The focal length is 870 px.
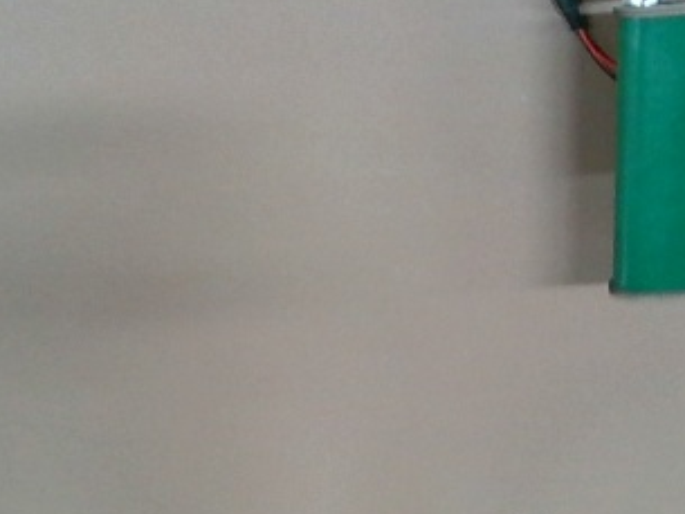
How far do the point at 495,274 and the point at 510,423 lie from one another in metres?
0.107

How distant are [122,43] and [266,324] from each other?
0.645 ft

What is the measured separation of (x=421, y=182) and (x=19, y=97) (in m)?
0.248

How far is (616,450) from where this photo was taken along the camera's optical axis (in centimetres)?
59.6

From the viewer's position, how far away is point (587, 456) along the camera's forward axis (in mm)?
598

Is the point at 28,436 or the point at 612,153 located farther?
the point at 28,436

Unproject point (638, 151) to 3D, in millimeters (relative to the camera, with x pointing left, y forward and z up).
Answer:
(-155, 458, 56)

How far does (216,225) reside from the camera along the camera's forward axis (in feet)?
1.773

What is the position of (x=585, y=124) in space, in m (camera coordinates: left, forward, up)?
(-0.144, 0.519, 0.079)

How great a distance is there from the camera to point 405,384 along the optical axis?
0.579 m

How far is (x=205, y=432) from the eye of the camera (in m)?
0.590

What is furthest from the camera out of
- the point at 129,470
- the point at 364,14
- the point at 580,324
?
the point at 129,470

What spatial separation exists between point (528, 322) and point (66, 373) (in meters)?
0.305

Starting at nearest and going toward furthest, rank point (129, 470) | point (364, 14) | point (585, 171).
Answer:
1. point (364, 14)
2. point (585, 171)
3. point (129, 470)

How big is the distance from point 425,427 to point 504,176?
0.178 meters

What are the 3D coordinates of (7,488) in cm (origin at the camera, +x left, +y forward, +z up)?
(23.4, 60.6, -16.1)

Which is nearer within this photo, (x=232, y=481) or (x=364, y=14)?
(x=364, y=14)

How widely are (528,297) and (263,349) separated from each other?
173 mm

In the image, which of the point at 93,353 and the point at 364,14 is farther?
the point at 93,353

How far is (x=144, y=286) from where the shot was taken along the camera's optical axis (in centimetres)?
55.4

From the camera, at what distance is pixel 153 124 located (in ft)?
1.698

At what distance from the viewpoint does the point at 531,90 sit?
512 mm

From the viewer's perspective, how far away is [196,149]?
523 millimetres
